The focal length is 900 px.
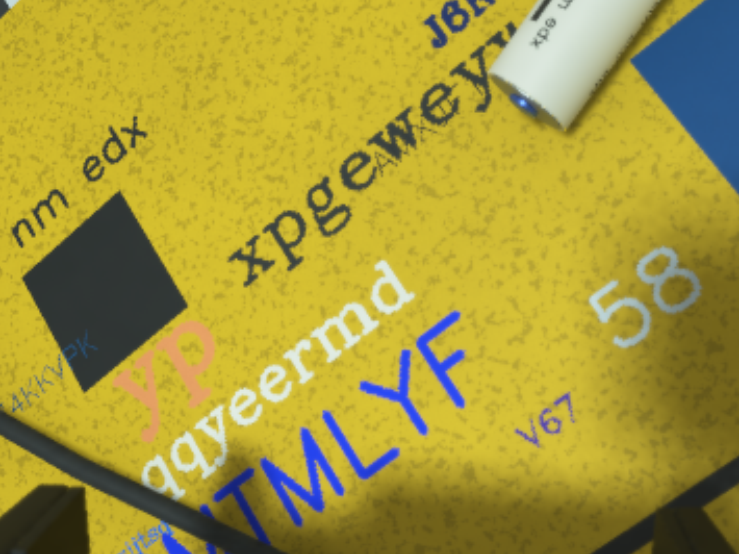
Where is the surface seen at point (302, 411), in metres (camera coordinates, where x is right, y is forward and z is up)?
(-0.014, 0.189, -0.029)

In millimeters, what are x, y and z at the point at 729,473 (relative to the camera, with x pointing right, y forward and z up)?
(65, 154, -35)

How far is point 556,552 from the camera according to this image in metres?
0.164

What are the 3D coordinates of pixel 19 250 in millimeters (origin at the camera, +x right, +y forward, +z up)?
(-84, 225, 6)

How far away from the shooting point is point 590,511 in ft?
0.534

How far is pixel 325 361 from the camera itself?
0.189m

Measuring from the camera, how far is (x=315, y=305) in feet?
0.629

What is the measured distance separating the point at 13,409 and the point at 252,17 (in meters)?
0.107

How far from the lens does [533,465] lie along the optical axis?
0.168 m

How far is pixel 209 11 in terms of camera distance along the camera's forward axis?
0.213 m

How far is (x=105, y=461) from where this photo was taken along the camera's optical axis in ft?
0.679

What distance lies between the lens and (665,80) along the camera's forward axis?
0.557ft

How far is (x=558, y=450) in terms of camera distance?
16.7 centimetres
